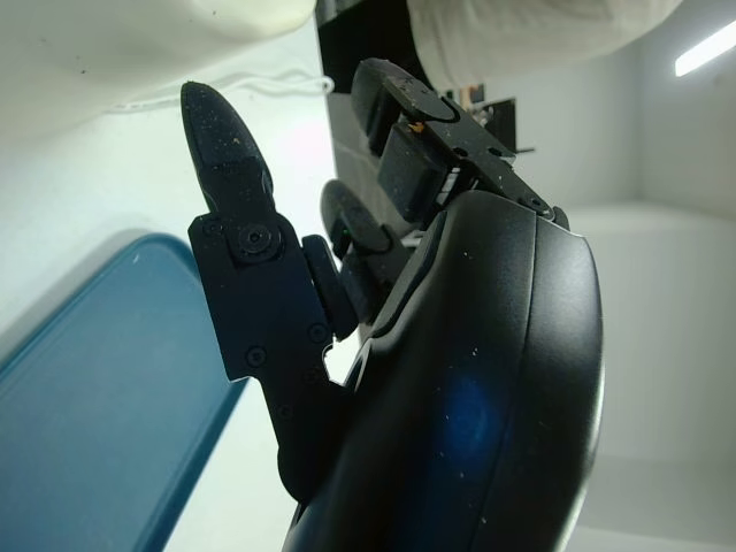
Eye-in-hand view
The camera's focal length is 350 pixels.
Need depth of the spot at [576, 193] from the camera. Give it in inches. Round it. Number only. 147
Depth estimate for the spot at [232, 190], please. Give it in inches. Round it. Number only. 3
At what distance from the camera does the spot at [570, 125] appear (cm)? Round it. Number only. 356
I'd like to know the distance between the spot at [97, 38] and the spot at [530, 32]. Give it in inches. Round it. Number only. 41
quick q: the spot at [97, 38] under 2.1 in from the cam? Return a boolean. false
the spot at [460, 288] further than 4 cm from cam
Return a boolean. true
